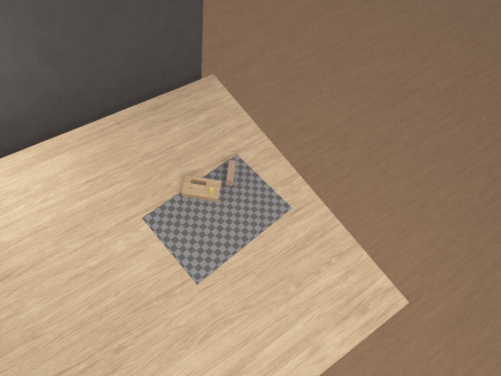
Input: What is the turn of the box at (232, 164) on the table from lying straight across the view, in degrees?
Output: 85
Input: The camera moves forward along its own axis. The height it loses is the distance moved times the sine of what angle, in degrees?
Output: 58
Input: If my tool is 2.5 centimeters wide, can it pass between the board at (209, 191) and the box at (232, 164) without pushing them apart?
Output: Nope
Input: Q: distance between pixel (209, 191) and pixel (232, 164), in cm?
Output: 11.9
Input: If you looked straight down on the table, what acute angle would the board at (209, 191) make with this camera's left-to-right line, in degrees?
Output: 6
